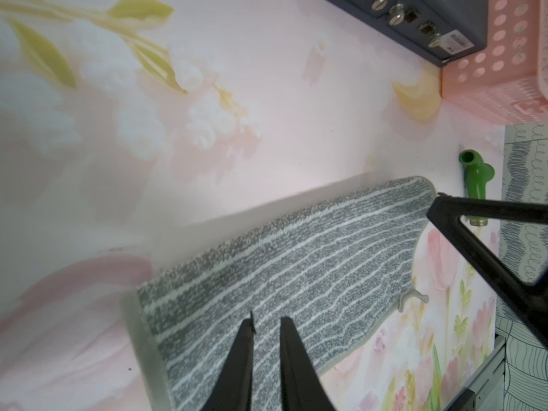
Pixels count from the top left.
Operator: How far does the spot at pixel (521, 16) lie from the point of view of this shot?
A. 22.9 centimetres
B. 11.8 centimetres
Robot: A.
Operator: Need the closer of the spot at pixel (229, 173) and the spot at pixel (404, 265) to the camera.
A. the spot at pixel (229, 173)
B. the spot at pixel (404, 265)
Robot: A.
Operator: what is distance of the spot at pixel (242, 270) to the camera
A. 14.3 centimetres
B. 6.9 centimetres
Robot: A.
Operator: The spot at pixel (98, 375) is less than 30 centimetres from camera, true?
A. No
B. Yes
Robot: B.
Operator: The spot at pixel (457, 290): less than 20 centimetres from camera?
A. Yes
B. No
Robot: B.
